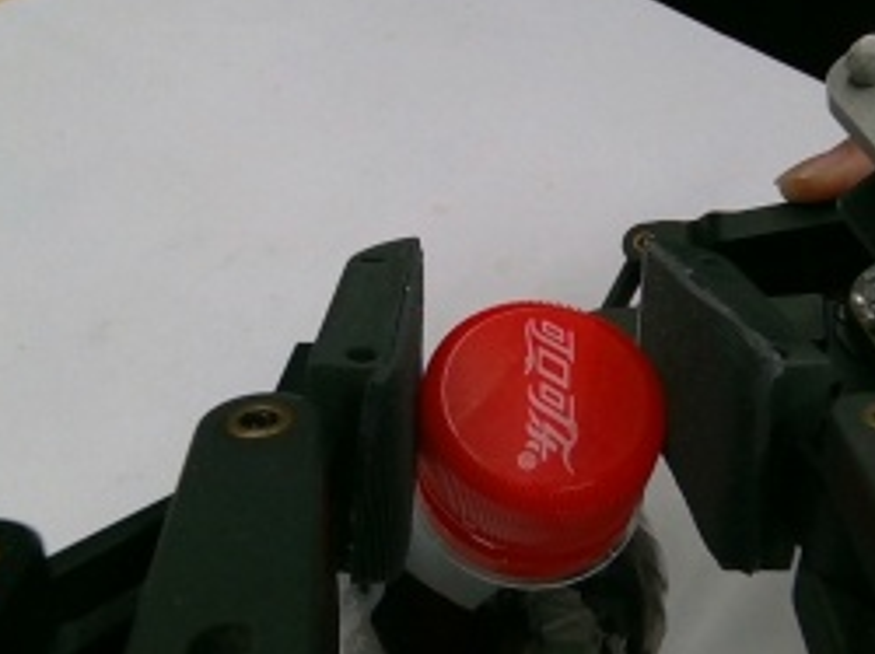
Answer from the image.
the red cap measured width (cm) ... 2.9
